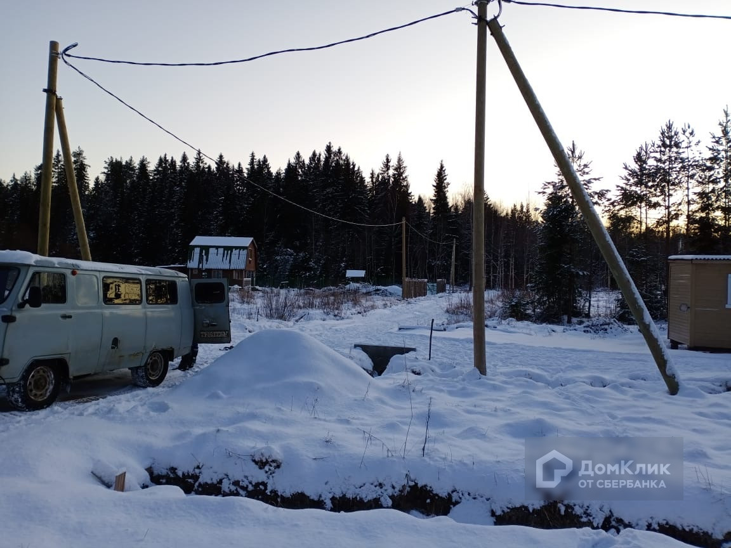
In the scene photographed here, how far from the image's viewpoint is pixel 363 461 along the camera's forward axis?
4707 millimetres

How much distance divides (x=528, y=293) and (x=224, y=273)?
3334 cm

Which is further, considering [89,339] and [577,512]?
[89,339]

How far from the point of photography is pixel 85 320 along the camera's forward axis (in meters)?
7.23

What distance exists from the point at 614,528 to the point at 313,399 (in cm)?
385

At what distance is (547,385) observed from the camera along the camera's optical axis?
847 centimetres

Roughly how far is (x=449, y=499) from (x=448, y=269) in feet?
202

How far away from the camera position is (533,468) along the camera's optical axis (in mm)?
4555

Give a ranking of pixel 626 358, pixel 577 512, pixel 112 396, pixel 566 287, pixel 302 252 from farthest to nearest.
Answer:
1. pixel 302 252
2. pixel 566 287
3. pixel 626 358
4. pixel 112 396
5. pixel 577 512

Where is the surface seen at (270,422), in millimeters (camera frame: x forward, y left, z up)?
(5750, 1145, -1796)

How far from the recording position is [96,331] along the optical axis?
7.40 meters

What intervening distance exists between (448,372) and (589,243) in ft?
65.0

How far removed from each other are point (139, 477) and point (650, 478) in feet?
15.8

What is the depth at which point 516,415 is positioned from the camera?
6.23 metres

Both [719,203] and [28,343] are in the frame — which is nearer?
[28,343]

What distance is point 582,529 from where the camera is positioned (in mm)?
3256

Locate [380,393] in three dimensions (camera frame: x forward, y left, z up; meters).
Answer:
(7.36, -0.23, -1.85)

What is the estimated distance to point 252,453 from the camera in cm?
488

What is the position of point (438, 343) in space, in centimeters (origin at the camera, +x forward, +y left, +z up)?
(1317, -203, -192)

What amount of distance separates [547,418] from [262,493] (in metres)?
3.60

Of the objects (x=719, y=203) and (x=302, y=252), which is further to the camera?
(x=302, y=252)

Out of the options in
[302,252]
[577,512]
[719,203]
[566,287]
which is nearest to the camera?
[577,512]

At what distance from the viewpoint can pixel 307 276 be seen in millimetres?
57375
